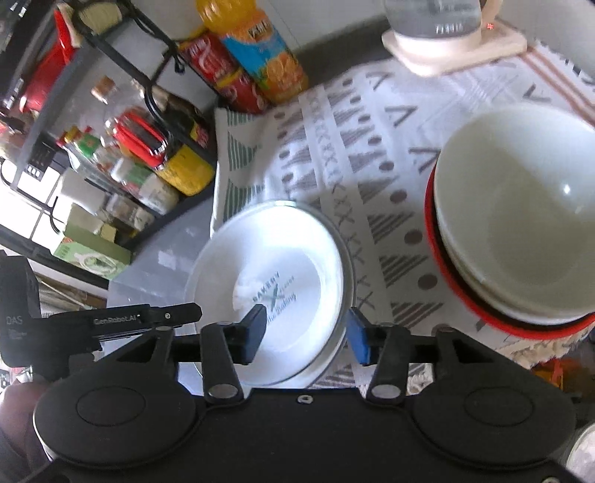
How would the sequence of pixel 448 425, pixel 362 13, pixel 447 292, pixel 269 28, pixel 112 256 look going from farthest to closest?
1. pixel 112 256
2. pixel 362 13
3. pixel 269 28
4. pixel 447 292
5. pixel 448 425

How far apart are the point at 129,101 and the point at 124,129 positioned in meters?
0.041

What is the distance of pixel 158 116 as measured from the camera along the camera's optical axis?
11.08 inches

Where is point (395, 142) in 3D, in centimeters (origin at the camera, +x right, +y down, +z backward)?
(10.8, -12.2, -30.3)

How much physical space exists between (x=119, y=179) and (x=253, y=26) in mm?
323

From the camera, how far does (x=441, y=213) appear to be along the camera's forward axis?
143 mm

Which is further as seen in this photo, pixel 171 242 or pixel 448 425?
pixel 171 242

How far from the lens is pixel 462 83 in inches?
11.23

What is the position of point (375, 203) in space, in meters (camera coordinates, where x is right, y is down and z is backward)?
(0.074, -0.044, -0.286)

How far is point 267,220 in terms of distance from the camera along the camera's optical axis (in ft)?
0.967

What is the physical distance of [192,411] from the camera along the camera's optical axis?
0.152ft

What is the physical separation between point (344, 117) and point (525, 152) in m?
0.255

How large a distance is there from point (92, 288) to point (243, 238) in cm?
140.8

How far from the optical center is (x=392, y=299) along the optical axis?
0.242 metres

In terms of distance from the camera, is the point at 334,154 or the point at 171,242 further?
the point at 171,242

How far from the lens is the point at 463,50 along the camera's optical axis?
271mm

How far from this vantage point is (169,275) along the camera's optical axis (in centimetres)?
41.9

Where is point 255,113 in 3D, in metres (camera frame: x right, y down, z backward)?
(-0.090, -0.237, -0.456)

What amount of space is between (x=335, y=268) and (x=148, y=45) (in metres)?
0.483

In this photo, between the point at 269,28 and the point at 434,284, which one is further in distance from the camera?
the point at 269,28

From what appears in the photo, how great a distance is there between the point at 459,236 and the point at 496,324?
0.058 metres

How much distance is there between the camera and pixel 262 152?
40.7cm

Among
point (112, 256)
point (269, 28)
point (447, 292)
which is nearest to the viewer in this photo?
point (447, 292)
